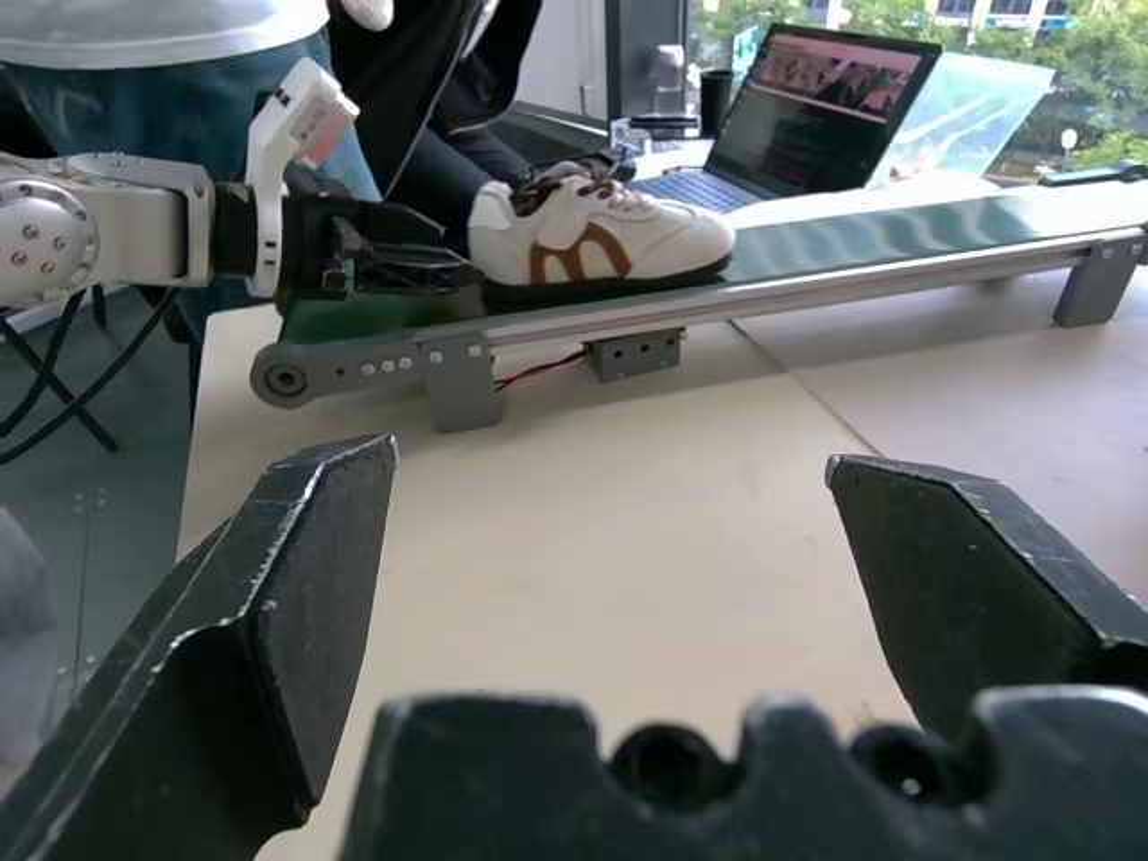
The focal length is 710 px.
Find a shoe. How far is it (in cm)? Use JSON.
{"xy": [567, 234], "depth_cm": 39.5}
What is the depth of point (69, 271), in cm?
31.3
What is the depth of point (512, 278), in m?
0.41
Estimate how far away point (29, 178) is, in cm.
29.6
